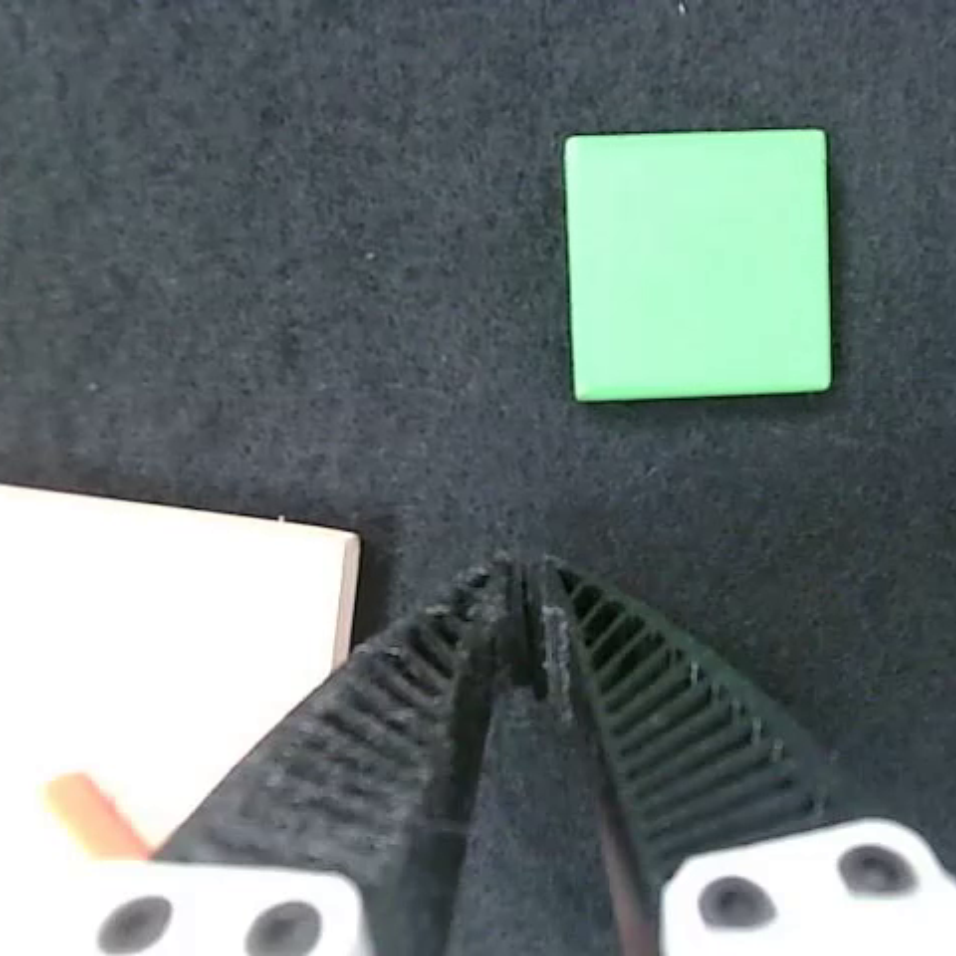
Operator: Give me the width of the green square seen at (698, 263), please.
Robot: 3.6 centimetres
